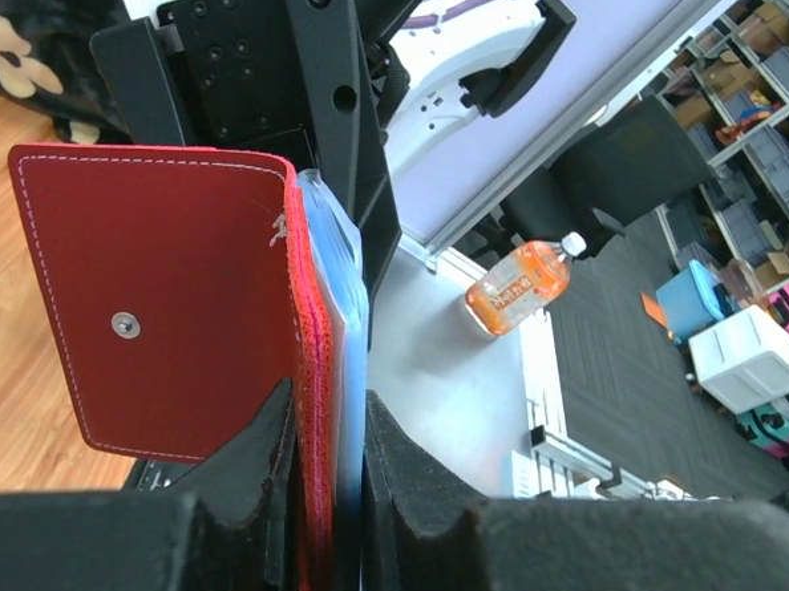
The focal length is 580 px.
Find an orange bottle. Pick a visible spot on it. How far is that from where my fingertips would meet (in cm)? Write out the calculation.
Where the fingertips would meet: pixel (334, 390), depth ≈ 14.9 cm
Orange bottle: pixel (524, 280), depth ≈ 86.4 cm
Ahead = object depth - fingertip depth = 86.4 - 14.9 = 71.5 cm
Right of the fingertips ≈ 28.3 cm
Down from the fingertips ≈ -7.6 cm
Total distance = sqrt(ahead^2 + right^2 + down^2) = sqrt(71.5^2 + 28.3^2 + (-7.6)^2) = 77.3 cm
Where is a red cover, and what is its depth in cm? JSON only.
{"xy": [168, 239], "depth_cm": 14.5}
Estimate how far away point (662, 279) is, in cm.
426.9
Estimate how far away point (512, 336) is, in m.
0.988
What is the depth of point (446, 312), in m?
0.923
